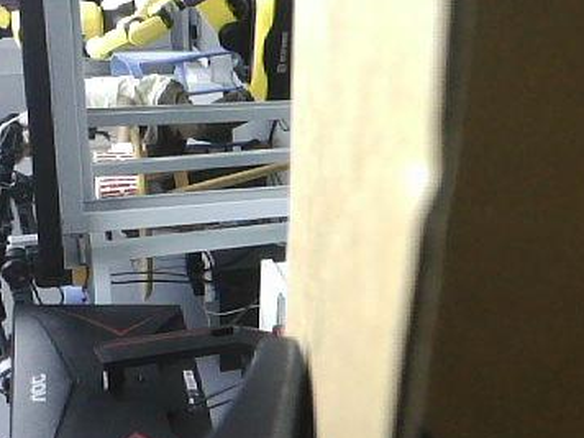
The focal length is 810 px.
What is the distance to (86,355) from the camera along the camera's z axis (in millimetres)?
2549

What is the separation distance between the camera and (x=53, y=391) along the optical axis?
233.8cm

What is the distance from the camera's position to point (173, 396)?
237.2 centimetres

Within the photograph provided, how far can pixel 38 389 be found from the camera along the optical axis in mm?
2342
